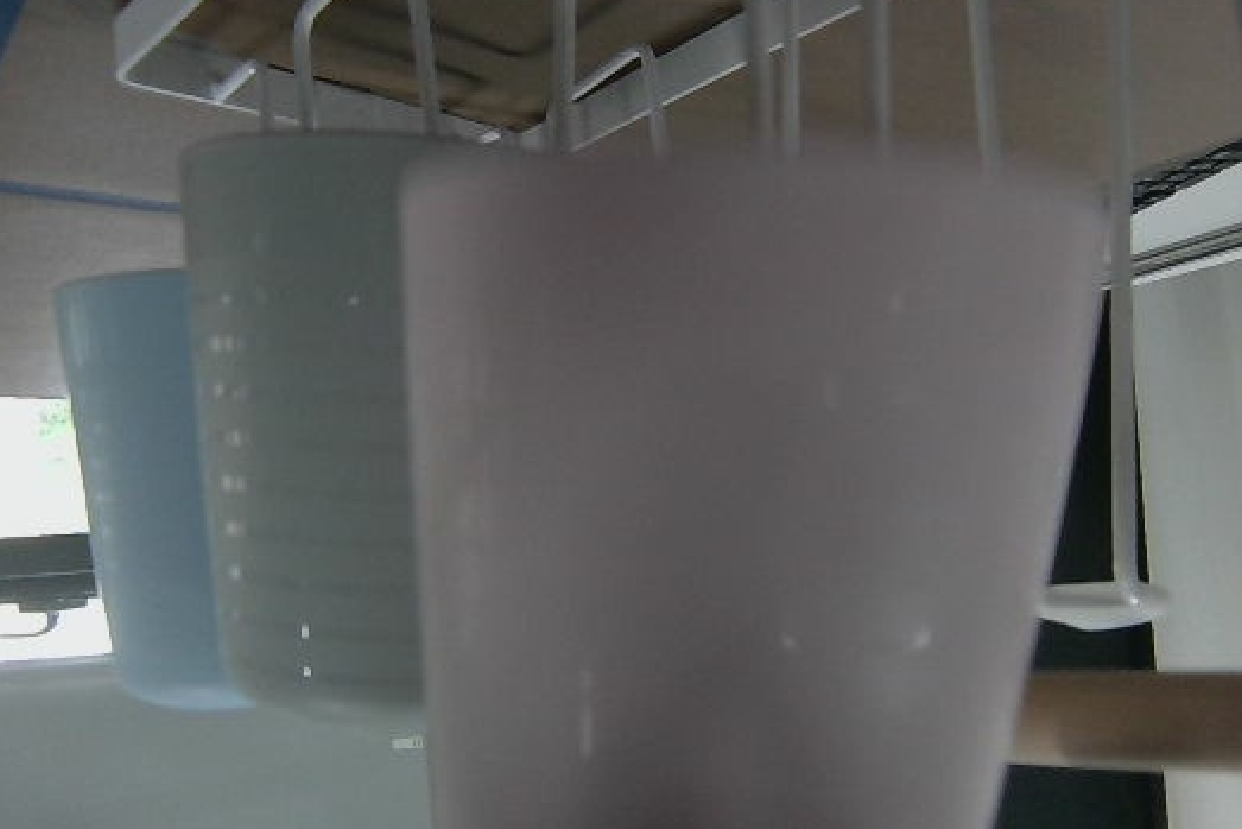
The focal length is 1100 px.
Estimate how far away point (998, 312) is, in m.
0.10
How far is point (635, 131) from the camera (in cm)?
35.9
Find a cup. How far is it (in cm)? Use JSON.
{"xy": [749, 409], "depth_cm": 10.0}
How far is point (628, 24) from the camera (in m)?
0.29
